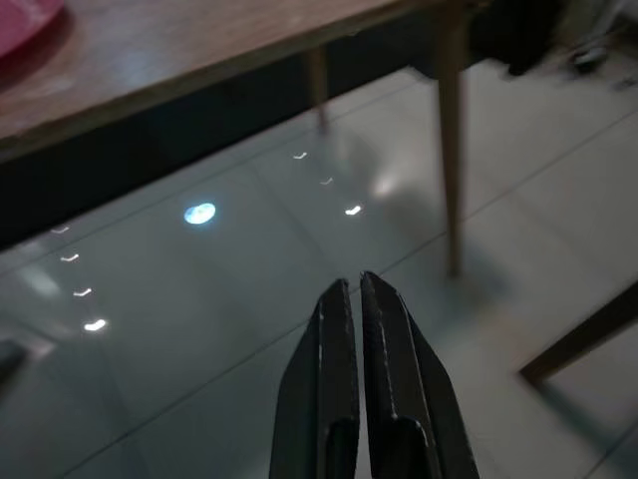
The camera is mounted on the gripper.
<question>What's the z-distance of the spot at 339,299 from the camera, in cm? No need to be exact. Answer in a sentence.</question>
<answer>In this image, the depth of the spot at 339,299 is roughly 10 cm.</answer>
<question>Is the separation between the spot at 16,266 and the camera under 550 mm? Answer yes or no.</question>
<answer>no</answer>
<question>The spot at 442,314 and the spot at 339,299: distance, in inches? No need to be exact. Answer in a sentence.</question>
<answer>The distance from the spot at 442,314 to the spot at 339,299 is 34 in.</answer>
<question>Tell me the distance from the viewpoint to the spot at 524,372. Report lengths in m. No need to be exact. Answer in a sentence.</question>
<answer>The spot at 524,372 appears at a camera distance of 0.83 m.</answer>
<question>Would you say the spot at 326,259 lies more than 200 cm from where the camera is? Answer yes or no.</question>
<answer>no</answer>
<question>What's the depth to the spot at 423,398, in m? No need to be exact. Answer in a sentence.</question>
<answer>The spot at 423,398 lies at roughly 0.07 m from the camera.</answer>
